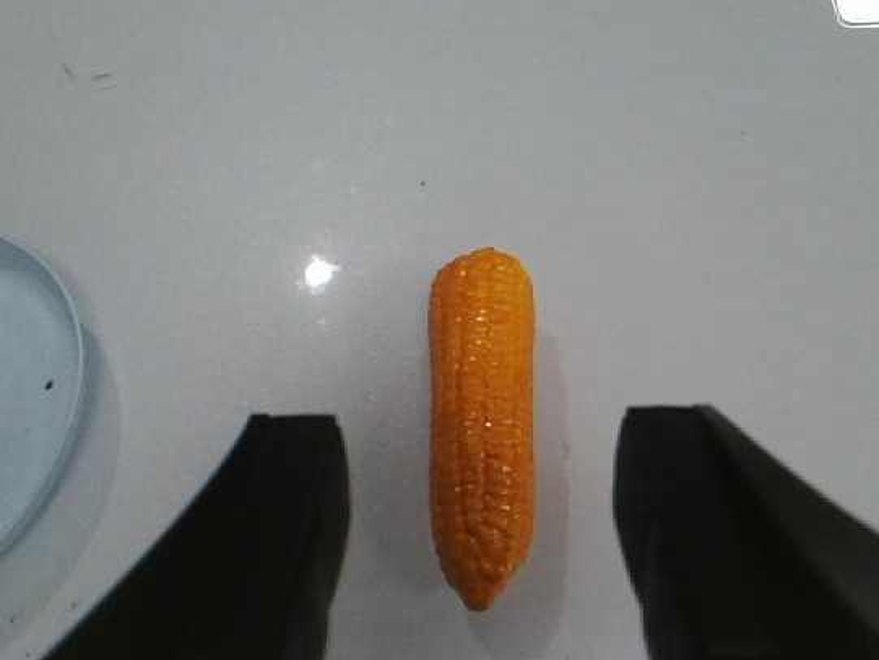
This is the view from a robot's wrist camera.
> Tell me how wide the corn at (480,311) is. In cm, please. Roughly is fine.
Roughly 4 cm.
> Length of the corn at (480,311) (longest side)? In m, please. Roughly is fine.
0.14 m or so.
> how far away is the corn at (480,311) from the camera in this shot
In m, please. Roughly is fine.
The camera is 0.31 m from the corn at (480,311).
